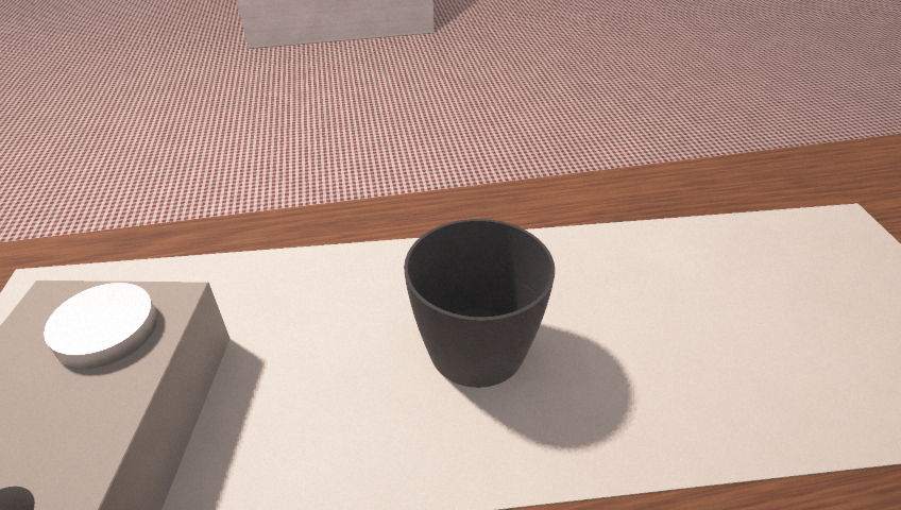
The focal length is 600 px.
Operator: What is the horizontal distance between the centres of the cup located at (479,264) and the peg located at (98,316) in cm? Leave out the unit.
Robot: 19.7
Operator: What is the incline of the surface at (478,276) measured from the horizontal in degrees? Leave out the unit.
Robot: 79
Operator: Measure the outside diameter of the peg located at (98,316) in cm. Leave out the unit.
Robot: 5.0
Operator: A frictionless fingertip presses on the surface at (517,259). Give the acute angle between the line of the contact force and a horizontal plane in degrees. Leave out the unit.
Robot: 8
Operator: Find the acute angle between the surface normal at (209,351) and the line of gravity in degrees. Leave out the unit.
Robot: 90
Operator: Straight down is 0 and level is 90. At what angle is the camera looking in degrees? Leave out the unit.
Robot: 49
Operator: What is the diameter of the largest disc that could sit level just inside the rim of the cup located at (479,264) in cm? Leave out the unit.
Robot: 7.6
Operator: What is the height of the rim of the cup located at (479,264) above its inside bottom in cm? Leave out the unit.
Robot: 6.3
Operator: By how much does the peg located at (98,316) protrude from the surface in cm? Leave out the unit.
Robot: 1.1
